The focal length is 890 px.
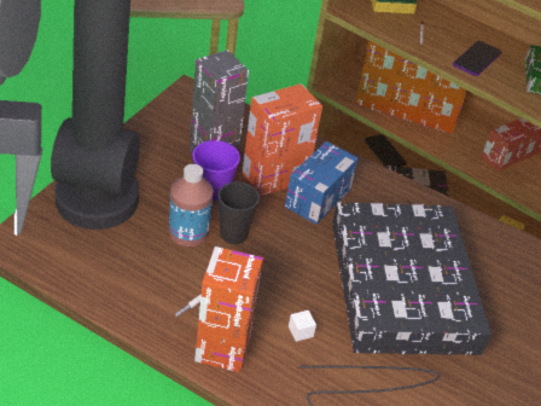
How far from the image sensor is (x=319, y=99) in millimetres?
2613

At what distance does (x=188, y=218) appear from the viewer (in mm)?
1433

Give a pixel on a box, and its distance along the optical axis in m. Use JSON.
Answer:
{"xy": [227, 308], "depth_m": 1.221}

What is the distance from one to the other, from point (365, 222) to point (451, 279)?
6.68 inches

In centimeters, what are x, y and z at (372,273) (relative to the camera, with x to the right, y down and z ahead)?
(16.1, 11.1, 141.2)

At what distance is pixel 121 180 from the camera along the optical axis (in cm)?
141.6

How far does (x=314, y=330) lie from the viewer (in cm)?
136.7

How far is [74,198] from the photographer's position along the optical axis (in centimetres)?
148.0

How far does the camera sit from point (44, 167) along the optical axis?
257.1 centimetres

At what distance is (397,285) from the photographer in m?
1.40

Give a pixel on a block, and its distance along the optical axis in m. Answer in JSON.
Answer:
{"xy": [302, 325], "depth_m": 1.354}

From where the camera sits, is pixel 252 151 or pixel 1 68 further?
pixel 252 151

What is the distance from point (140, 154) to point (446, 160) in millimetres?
1026

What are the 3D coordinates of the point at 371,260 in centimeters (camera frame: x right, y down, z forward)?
(16.1, 9.2, 143.2)

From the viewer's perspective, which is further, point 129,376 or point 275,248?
point 129,376

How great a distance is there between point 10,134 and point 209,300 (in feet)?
1.36

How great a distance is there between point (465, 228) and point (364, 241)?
231 millimetres

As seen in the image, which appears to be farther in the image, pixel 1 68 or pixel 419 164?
pixel 419 164

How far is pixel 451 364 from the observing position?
1.37 metres
